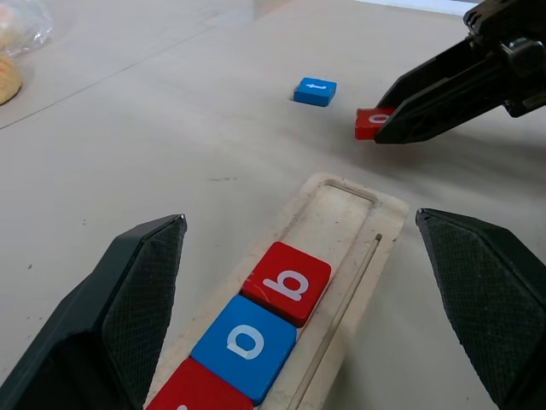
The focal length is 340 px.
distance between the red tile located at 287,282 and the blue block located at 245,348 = 1.3 inches
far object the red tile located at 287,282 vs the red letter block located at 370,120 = The red letter block
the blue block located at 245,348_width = 1.2 inches
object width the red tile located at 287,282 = 1.2 inches
